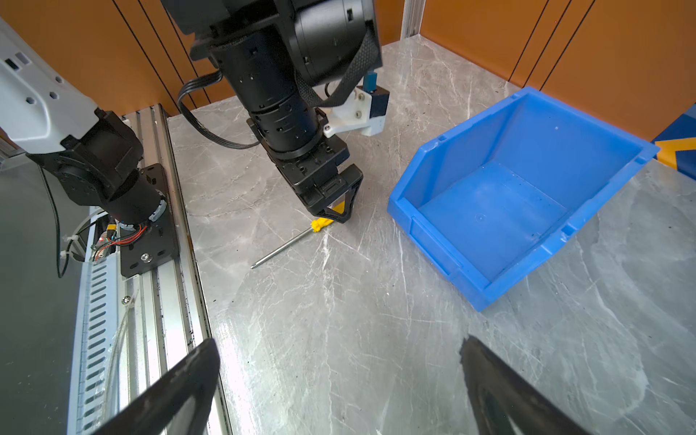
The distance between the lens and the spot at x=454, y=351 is 0.26 m.
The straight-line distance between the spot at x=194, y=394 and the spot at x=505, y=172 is 0.46 m.
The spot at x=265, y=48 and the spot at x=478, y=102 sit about 0.49 m from each other.
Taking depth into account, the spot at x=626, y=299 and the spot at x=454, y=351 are 0.21 m apart.
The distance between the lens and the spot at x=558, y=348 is 0.26 m.
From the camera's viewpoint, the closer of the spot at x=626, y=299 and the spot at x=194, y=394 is the spot at x=194, y=394.
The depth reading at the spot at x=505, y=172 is 0.40 m.
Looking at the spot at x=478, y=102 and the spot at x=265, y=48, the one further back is the spot at x=478, y=102.
